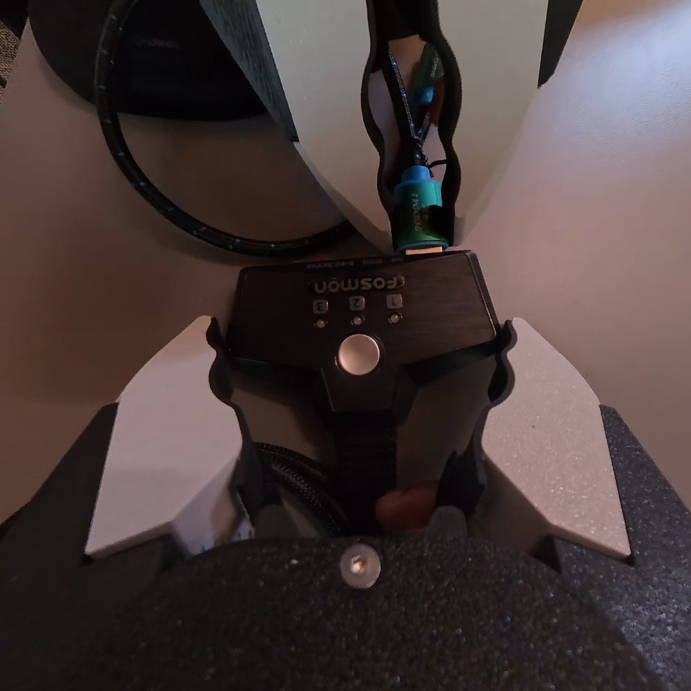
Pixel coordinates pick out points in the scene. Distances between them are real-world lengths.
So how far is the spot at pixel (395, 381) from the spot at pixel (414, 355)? 11 mm.
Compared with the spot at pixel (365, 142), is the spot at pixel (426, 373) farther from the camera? Yep.
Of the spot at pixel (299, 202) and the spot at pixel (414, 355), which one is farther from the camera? The spot at pixel (299, 202).
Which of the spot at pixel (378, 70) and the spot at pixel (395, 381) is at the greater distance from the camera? The spot at pixel (378, 70).
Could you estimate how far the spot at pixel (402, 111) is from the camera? 136 mm.
